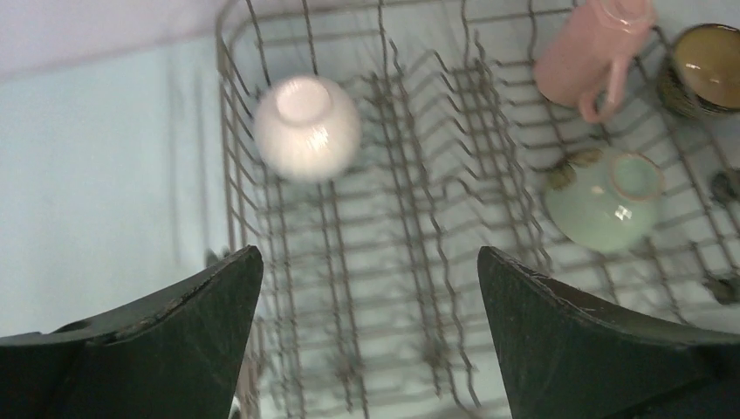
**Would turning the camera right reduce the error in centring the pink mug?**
yes

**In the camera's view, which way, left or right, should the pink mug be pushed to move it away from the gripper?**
right

